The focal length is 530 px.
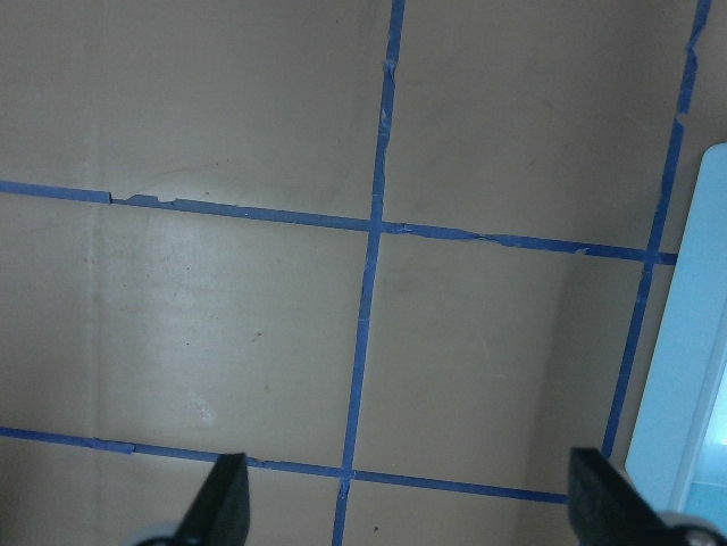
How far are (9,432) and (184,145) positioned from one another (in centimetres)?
33.5

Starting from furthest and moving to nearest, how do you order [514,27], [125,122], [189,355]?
[189,355] → [125,122] → [514,27]

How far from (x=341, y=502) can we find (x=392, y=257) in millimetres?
246

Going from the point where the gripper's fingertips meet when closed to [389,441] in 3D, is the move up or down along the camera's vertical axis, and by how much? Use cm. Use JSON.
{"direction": "down", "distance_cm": 10.1}

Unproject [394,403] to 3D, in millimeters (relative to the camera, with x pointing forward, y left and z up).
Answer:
(490, -27, -121)

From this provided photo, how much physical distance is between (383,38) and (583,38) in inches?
6.24

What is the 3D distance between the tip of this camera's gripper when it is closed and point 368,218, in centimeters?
31.3

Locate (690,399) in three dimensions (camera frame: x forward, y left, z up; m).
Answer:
(0.400, -0.246, -0.096)

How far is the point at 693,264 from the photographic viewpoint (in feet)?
1.406

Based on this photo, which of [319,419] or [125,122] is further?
[319,419]

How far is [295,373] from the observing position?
0.488m

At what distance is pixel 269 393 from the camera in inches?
19.43

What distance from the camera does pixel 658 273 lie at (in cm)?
45.4

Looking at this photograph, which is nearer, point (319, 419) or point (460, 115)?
point (460, 115)

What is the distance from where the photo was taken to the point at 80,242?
47.2 cm

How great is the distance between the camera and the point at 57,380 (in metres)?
0.501

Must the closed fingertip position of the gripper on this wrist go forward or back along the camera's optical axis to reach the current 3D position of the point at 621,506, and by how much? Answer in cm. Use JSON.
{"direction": "back", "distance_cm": 4.6}

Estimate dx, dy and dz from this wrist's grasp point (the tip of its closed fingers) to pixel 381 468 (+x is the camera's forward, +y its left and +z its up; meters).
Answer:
(0.344, -0.003, -0.128)

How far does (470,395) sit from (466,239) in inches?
5.69

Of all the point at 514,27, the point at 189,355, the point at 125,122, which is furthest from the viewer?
the point at 189,355

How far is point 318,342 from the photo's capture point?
48.1 cm

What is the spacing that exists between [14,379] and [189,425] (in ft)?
0.568

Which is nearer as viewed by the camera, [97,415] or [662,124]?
[662,124]

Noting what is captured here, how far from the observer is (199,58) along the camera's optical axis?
0.434 metres

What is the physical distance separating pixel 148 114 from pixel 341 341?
0.841ft

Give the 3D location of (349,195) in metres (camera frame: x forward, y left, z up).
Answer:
(0.452, 0.014, 0.067)

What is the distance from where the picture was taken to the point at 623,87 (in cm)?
42.4
